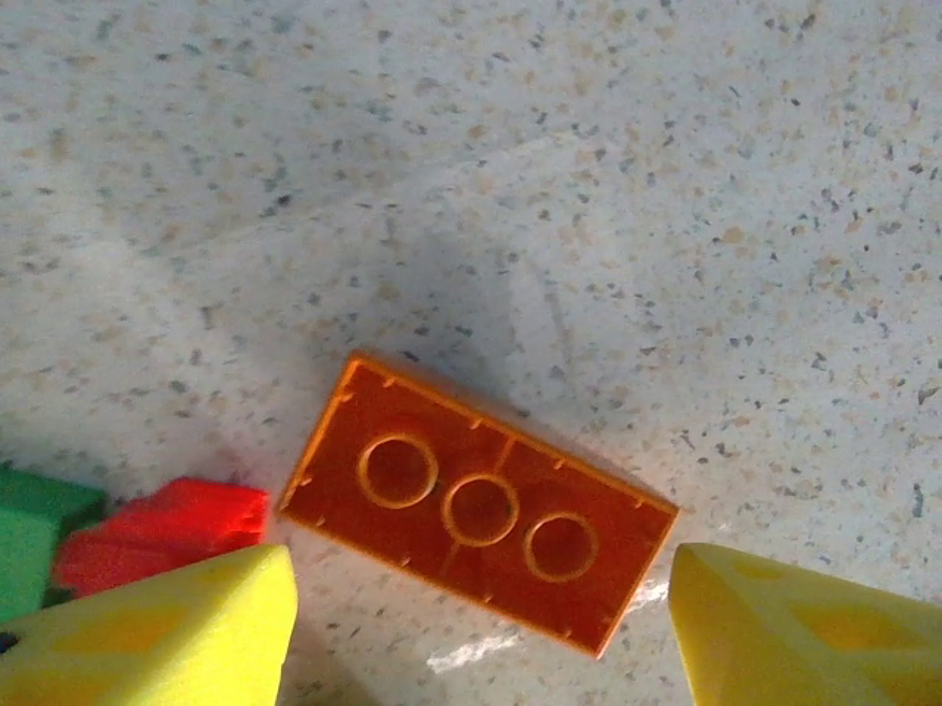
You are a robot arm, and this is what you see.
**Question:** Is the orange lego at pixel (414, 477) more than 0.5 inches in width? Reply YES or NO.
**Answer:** YES

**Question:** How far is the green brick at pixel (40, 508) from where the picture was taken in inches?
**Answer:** 4.2 inches

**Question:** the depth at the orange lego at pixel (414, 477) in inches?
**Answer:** 3.8 inches

